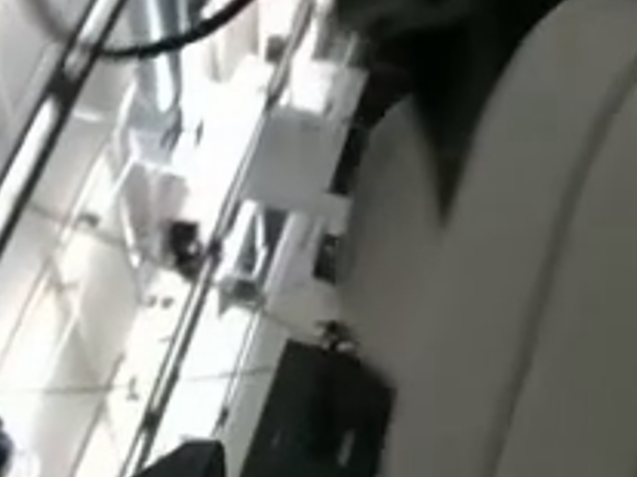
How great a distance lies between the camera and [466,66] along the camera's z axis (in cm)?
22.8

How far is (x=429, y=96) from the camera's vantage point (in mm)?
238

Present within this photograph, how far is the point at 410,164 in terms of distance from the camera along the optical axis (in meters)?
0.248

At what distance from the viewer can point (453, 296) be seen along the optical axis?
158 mm

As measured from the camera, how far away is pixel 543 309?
0.144m

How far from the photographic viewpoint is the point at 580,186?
14.2 centimetres

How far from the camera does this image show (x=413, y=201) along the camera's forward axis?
9.72 inches

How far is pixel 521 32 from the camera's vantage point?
0.213m
